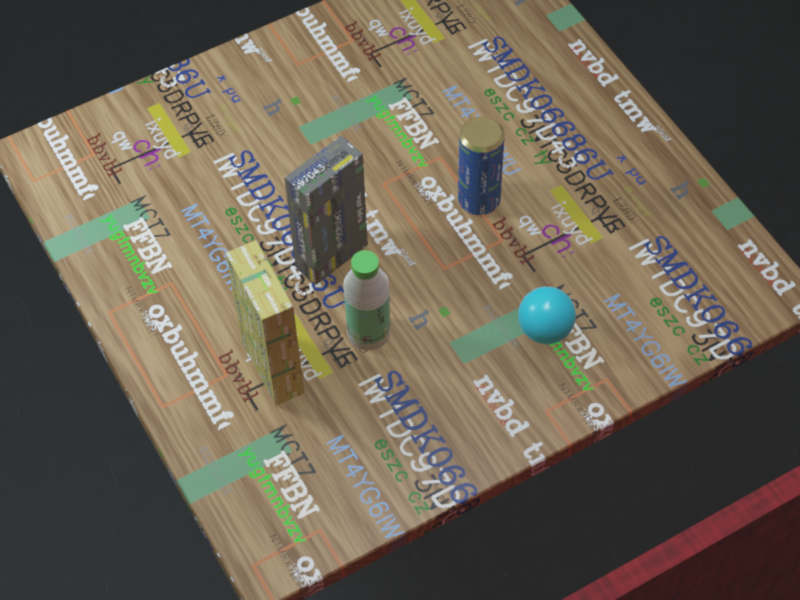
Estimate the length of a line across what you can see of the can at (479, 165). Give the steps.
Physical span ≈ 5.1 cm
Edge pixels: (459, 165), (502, 167)
Span in pixels = sqrt((502 - 459)^2 + (167 - 165)^2) = 43 px
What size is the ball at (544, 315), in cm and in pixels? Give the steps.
Physical span ≈ 6.5 cm
Edge pixels: (518, 315), (575, 315)
Span in pixels = 575 - 518 = 57 px
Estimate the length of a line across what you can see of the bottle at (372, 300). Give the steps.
Physical span ≈ 4.9 cm
Edge pixels: (345, 302), (389, 299)
Span in pixels = sqrt((389 - 345)^2 + (302 - 299)^2) = 44 px
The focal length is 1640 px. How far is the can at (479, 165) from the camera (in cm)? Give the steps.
Depth = focal length * physical span / span in pixels = 1640 * 5.1 / 43 = 194.5 cm
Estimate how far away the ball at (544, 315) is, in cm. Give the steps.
Depth = focal length * physical span / span in pixels = 1640 * 6.5 / 57 = 187.0 cm
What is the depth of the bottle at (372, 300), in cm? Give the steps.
Depth = focal length * physical span / span in pixels = 1640 * 4.9 / 44 = 182.6 cm
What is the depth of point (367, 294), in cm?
182.3
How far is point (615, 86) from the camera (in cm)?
212.8
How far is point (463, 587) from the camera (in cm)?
251.1
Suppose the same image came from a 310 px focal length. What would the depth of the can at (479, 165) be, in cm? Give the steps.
Depth = focal length * physical span / span in pixels = 310 * 5.1 / 43 = 36.8 cm
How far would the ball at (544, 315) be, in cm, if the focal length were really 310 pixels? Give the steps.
Depth = focal length * physical span / span in pixels = 310 * 6.5 / 57 = 35.4 cm
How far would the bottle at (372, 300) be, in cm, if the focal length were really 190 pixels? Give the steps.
Depth = focal length * physical span / span in pixels = 190 * 4.9 / 44 = 21.2 cm
